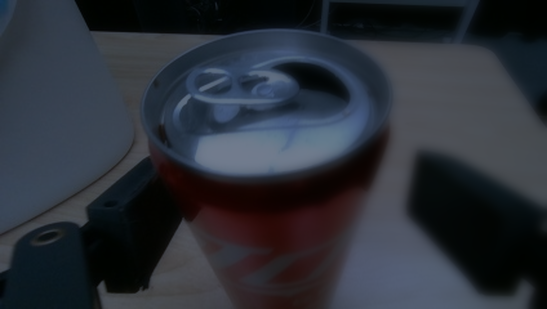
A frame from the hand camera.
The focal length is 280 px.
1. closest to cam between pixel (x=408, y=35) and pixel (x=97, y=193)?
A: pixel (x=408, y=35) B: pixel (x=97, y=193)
B
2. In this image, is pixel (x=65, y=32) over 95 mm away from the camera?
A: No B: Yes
B
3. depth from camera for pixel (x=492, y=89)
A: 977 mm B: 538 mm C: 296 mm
C
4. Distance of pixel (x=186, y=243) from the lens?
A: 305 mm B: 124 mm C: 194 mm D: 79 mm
C
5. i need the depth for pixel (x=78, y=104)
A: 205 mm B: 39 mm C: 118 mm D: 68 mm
A
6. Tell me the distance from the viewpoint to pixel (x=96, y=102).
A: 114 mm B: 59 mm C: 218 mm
C
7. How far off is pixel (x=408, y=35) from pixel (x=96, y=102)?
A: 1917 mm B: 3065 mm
A
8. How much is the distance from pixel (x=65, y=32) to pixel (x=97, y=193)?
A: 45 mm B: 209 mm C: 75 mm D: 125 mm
D
